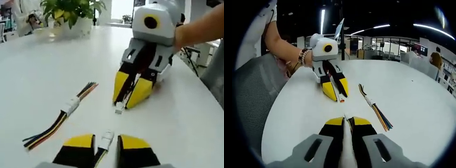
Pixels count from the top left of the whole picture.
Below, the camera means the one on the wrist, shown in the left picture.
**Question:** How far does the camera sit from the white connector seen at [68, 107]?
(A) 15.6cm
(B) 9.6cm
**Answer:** A

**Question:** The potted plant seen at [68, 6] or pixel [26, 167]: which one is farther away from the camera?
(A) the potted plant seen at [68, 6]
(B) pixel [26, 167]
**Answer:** A

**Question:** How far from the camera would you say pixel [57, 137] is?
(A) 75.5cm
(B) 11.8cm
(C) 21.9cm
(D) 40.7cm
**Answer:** B

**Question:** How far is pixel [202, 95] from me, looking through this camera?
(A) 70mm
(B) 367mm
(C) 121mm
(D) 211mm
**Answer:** D

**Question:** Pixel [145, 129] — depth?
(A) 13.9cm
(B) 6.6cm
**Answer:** A

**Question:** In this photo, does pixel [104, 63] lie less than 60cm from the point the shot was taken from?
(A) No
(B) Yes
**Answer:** B

